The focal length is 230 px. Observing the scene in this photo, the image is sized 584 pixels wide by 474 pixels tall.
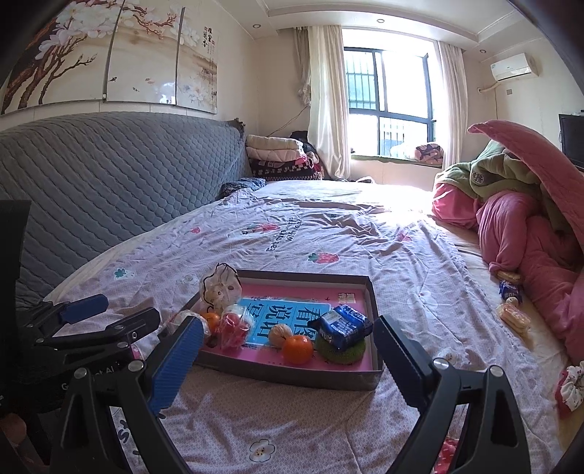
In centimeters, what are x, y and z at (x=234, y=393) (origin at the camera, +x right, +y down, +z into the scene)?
(-6.5, 16.4, 22.3)

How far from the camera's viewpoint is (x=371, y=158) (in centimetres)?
256.8

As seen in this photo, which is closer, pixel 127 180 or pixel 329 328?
pixel 329 328

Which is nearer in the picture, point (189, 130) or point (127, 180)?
point (127, 180)

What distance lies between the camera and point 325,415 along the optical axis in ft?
0.643

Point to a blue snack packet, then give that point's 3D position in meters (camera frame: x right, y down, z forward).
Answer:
(344, 325), at (0.069, 0.087, 0.265)

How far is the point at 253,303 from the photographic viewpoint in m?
0.394

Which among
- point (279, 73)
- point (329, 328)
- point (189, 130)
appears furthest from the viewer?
point (279, 73)

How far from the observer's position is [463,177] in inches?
28.34

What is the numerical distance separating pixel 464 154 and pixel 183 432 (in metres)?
3.460

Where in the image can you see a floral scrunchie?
(573,387)

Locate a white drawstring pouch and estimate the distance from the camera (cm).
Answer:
(220, 287), 36.0 cm

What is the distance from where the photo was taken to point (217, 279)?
1.227 ft

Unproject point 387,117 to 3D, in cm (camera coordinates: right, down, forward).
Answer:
(152.2, -215.8, 277.1)

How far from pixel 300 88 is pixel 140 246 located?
2.689 metres

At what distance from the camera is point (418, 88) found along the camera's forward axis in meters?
2.380

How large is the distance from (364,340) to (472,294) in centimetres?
26.9

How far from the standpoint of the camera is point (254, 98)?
91.56 inches

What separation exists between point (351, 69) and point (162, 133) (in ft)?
10.765

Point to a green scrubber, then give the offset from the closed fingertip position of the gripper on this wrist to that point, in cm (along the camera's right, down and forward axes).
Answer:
(341, 355), offset (6.1, 8.5, 11.8)

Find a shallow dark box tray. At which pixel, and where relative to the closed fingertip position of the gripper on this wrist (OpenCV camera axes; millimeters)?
(292,375), offset (2, 100, 100)

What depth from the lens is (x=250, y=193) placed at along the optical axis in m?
1.172
